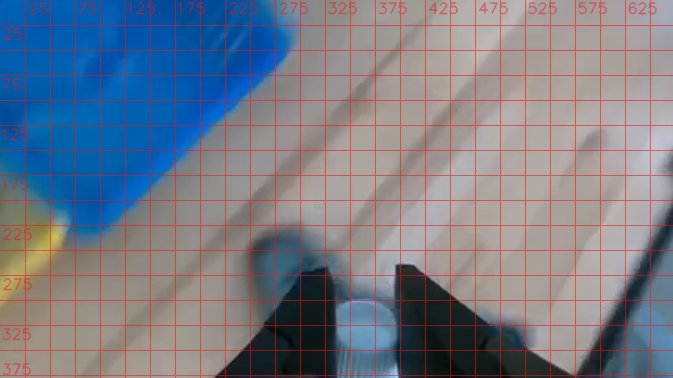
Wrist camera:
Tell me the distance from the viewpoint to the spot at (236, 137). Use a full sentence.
The depth of the spot at (236, 137) is 25 cm.

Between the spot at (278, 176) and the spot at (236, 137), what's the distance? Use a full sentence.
The spot at (278, 176) and the spot at (236, 137) are 3 cm apart.

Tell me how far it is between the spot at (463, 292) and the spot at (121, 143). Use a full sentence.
The vector from the spot at (463, 292) to the spot at (121, 143) has a length of 20 cm.

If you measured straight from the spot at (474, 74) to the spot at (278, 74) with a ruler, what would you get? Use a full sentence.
A string stretched from the spot at (474, 74) to the spot at (278, 74) would measure 13 cm.

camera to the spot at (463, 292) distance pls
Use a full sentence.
The estimated depth of the spot at (463, 292) from the camera is 30 cm.

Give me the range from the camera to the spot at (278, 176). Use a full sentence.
The distance from the camera to the spot at (278, 176) is 26 cm.

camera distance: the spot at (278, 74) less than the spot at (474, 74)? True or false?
True

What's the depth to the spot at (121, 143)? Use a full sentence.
The camera is separated from the spot at (121, 143) by 22 cm.

